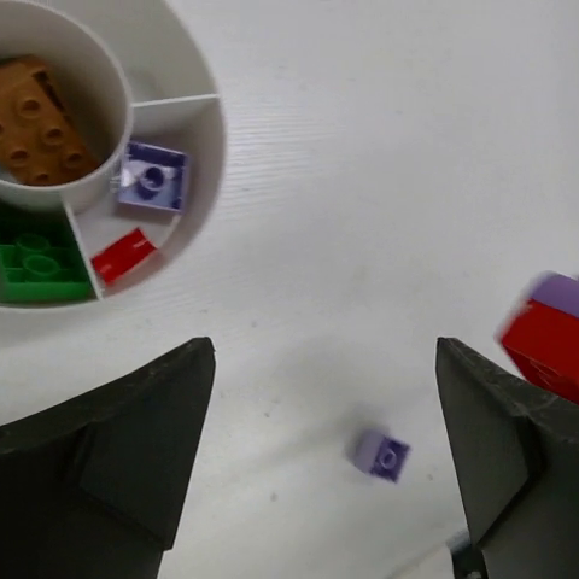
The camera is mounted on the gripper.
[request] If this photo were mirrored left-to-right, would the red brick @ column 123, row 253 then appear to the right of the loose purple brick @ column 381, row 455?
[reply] yes
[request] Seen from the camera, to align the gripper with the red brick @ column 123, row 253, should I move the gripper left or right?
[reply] left
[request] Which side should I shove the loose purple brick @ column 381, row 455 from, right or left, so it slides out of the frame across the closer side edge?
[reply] left
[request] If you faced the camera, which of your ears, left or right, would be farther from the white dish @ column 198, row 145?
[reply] left
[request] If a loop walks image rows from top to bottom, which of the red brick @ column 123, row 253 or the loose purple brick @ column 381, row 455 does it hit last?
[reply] the loose purple brick
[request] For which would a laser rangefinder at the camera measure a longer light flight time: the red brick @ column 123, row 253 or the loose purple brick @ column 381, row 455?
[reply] the loose purple brick
